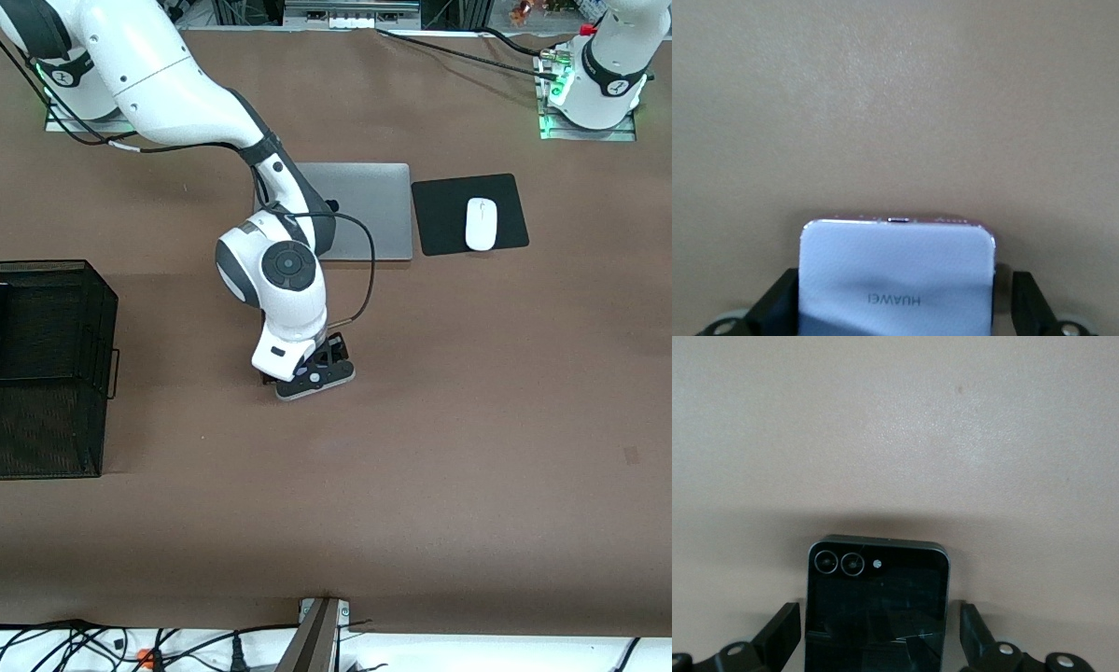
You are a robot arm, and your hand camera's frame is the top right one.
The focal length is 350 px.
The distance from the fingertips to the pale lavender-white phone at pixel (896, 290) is 1.4 inches.
